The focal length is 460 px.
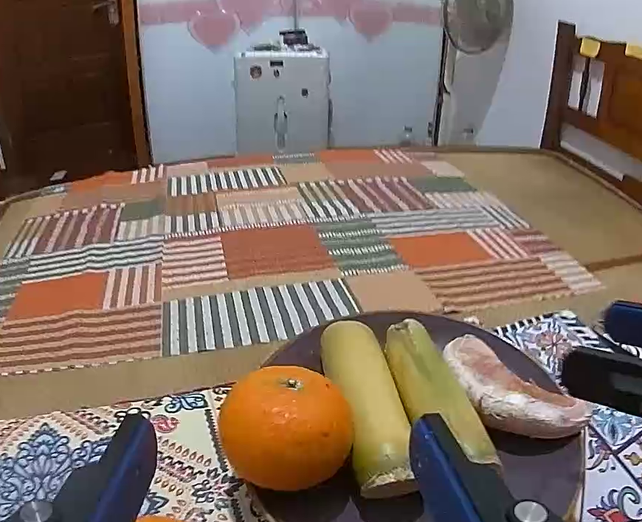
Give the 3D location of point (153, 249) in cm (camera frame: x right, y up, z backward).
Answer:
(-31.0, 2.4, -80.7)

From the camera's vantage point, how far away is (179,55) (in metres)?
1.79

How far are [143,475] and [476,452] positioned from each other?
154 millimetres

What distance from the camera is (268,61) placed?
1.58 metres

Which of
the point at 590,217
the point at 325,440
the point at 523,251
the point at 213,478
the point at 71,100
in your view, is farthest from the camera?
the point at 71,100

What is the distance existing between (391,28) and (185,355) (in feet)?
6.42

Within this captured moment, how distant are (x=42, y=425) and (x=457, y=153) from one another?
4.629 feet

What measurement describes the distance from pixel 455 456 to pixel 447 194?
1.06 metres

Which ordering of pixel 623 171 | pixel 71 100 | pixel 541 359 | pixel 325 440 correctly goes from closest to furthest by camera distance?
pixel 325 440 → pixel 541 359 → pixel 623 171 → pixel 71 100

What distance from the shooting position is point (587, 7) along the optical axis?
1243 millimetres

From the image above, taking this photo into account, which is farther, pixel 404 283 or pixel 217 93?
pixel 217 93

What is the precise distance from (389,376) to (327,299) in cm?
44.9

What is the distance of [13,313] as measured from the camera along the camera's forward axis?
2.067 ft

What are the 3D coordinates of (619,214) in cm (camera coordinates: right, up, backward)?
(86.8, 15.5, -110.9)

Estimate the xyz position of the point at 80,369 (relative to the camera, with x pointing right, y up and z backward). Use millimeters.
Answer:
(-322, -141, -536)

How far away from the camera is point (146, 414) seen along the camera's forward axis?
0.26 metres

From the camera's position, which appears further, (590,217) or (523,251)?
(590,217)

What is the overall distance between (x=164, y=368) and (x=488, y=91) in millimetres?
1955

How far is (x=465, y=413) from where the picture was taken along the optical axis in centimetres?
21.0

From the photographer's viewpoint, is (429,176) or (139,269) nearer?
(139,269)

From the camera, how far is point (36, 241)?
0.84m

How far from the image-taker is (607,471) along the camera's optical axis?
221mm

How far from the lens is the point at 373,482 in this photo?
0.616 ft
